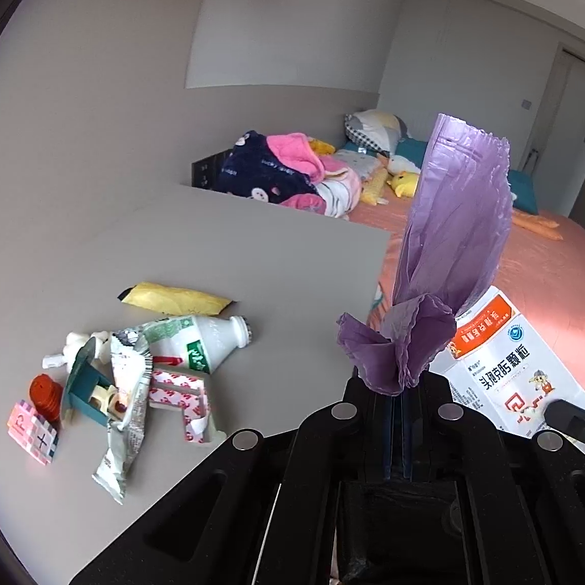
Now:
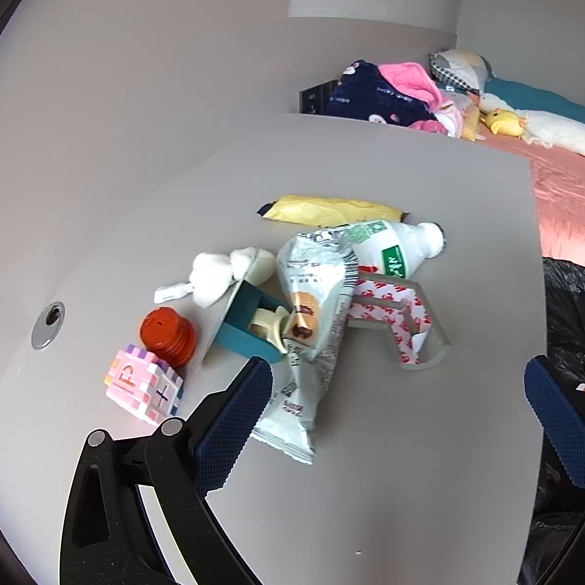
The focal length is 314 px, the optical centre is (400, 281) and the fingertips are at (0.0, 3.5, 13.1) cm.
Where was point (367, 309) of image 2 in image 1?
[167, 394]
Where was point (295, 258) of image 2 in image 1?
[113, 350]
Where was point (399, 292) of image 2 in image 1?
[192, 382]
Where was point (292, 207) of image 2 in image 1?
[142, 295]
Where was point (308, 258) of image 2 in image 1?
[121, 351]
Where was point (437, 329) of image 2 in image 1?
[214, 416]
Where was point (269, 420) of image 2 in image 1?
[98, 468]
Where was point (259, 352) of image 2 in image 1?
[99, 418]
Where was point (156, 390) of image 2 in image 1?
[37, 435]
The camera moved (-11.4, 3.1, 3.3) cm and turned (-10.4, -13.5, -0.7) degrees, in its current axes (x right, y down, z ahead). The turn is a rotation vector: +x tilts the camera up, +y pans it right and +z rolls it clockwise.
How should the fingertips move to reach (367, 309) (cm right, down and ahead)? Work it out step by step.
In image 1: (167, 394)
Lens distortion: too large to triangulate
Depth by eye: about 20.4 cm
Right of the camera = (x - centre x) * depth / focal length = (367 - 400) * 20.4 / 314 = -2.1 cm
Down from the camera = (y - centre y) * depth / focal length = (309 - 281) * 20.4 / 314 = 1.8 cm
From the fingertips = (right, down, depth) - fingertips = (-2.1, 1.8, 20.4) - (0.0, 3.5, 13.1) = (-2.1, -1.7, 7.3) cm
If I closed now, would that point be between the fingertips? no
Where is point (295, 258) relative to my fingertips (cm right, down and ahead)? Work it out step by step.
In image 1: (113, 350)
Lens distortion: too large to triangulate
Depth by eye: about 18.7 cm
Right of the camera: about -6.5 cm
Down from the camera: about -1.4 cm
From the fingertips = (right, down, depth) - fingertips = (-6.5, -1.4, 18.7) - (0.0, 3.5, 13.1) = (-6.5, -4.9, 5.6) cm
If I closed now, would that point be between the fingertips? no
